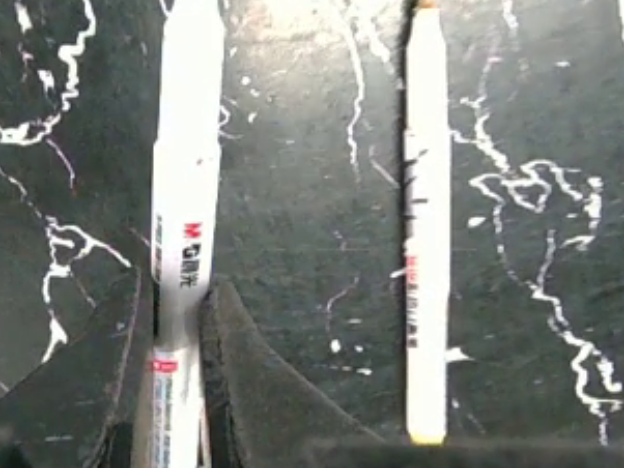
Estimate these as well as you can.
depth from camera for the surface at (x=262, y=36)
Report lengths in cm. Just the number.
18
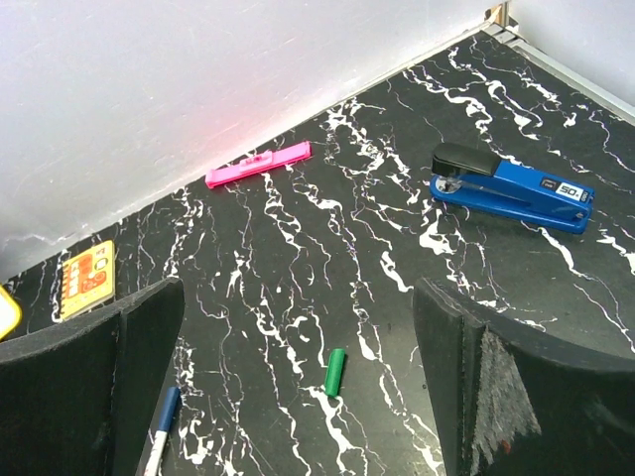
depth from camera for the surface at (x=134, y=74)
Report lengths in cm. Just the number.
49
